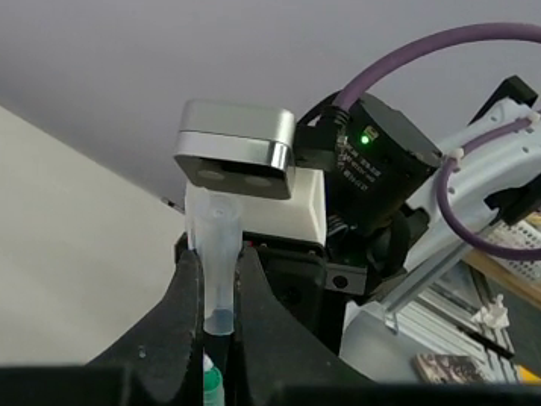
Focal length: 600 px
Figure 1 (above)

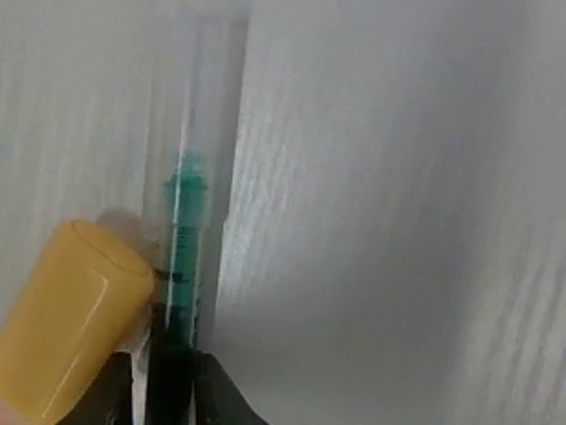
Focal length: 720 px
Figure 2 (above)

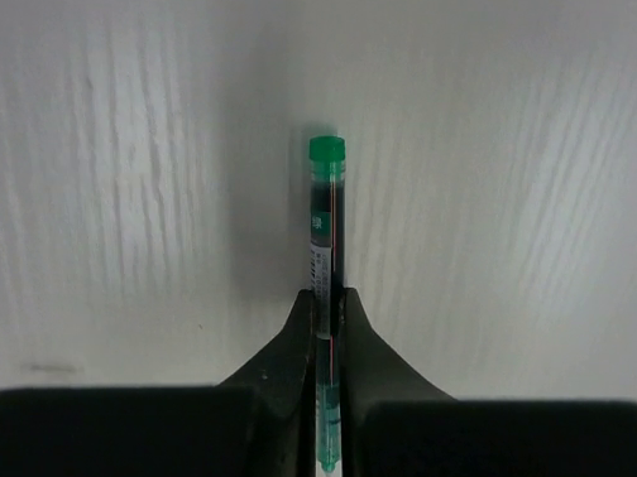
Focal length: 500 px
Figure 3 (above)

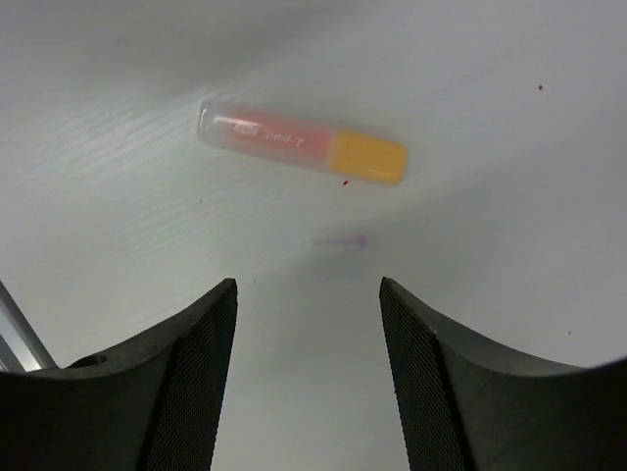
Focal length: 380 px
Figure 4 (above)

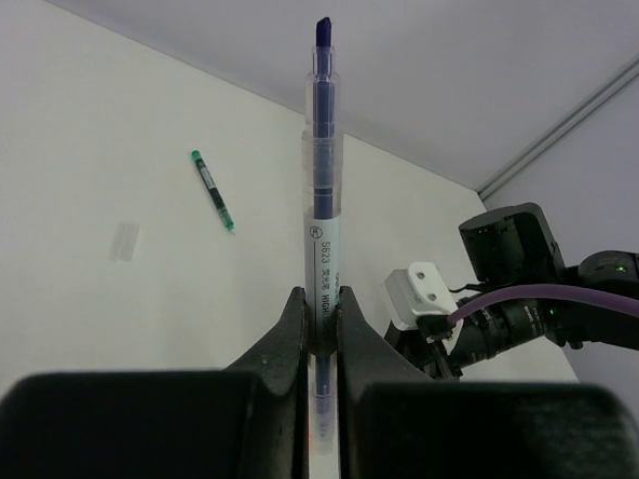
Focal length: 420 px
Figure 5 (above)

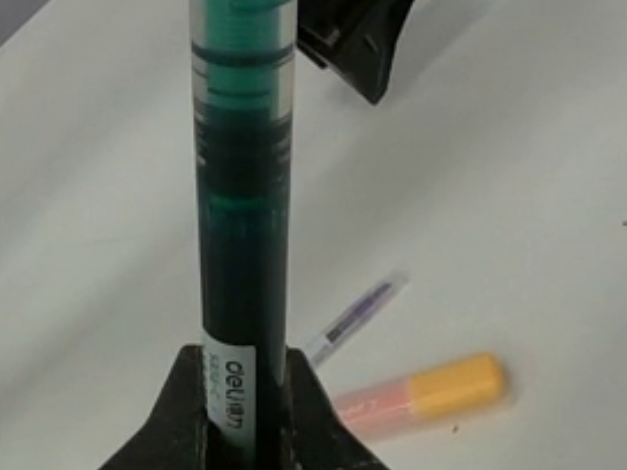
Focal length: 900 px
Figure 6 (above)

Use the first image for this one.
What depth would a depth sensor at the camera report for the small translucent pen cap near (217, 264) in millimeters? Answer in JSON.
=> {"answer_mm": 135}
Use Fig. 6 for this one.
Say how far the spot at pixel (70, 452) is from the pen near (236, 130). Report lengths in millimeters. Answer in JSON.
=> {"answer_mm": 458}
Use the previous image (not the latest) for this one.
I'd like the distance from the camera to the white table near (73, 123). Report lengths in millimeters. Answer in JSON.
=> {"answer_mm": 443}
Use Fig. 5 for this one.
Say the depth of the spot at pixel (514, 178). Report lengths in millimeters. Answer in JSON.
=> {"answer_mm": 1012}
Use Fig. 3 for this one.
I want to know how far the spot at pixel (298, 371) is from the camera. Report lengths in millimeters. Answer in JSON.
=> {"answer_mm": 86}
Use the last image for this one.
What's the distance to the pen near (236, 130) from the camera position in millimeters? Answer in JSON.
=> {"answer_mm": 84}
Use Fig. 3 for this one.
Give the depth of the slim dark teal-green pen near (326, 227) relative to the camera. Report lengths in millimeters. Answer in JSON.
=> {"answer_mm": 135}
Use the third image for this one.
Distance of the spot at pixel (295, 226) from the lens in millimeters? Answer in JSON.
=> {"answer_mm": 142}
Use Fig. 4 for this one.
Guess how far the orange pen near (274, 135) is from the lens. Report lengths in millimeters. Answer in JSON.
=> {"answer_mm": 211}
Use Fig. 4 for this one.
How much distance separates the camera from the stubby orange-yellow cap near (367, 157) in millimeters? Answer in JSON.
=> {"answer_mm": 215}
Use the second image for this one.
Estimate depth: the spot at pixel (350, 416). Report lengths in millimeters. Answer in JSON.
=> {"answer_mm": 143}
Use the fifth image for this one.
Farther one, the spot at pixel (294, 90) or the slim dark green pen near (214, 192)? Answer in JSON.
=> {"answer": "spot at pixel (294, 90)"}
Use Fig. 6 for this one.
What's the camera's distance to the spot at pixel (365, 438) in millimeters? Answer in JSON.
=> {"answer_mm": 445}
